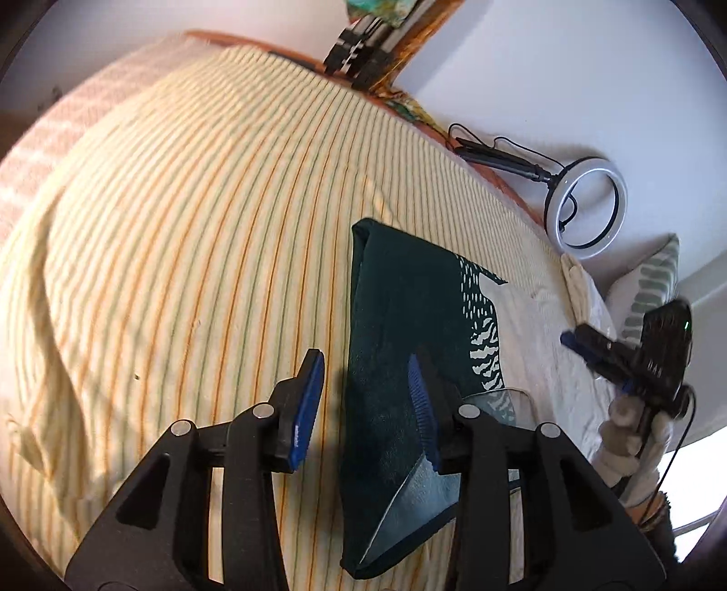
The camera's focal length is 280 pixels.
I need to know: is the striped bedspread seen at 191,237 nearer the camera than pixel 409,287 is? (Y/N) Y
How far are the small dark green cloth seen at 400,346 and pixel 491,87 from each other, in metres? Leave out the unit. 0.441
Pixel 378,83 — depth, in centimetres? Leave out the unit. 31.3
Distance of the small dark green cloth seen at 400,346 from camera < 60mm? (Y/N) N
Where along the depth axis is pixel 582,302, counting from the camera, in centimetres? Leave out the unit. 39.7
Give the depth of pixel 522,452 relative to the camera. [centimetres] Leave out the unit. 5.7
